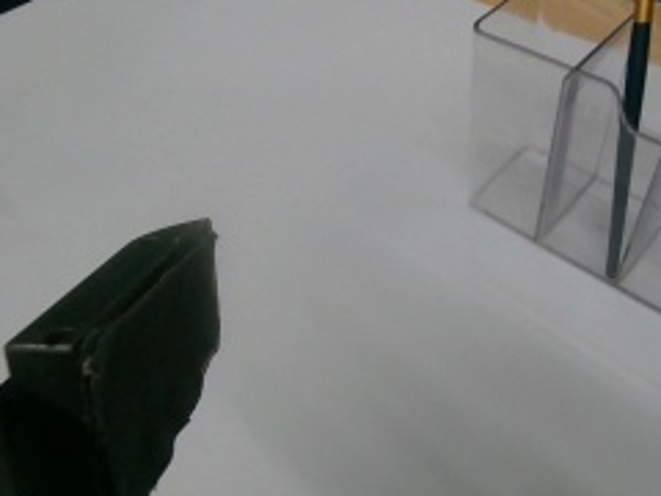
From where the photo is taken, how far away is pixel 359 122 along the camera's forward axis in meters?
0.35

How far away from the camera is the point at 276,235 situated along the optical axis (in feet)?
1.01

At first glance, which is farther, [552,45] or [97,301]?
[552,45]

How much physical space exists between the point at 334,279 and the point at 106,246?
12.2 cm

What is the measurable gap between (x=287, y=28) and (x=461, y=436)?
314mm

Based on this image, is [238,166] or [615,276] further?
[238,166]

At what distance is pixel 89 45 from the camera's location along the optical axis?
1.466 ft

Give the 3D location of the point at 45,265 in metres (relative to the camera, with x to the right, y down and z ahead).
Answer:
(-0.141, 0.009, 0.317)

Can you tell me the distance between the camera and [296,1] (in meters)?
0.45

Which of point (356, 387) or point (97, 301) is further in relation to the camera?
point (356, 387)

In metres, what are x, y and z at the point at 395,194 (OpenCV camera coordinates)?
(0.035, -0.028, 0.313)

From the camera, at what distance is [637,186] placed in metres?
0.21

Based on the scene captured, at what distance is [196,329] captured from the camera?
80mm

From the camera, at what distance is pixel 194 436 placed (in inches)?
9.73

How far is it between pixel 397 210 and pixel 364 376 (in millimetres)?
93

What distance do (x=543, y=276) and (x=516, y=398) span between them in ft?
0.20

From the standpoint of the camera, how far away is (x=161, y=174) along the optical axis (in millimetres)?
348

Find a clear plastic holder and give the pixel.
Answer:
(659, 128)

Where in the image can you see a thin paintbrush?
[634,103]
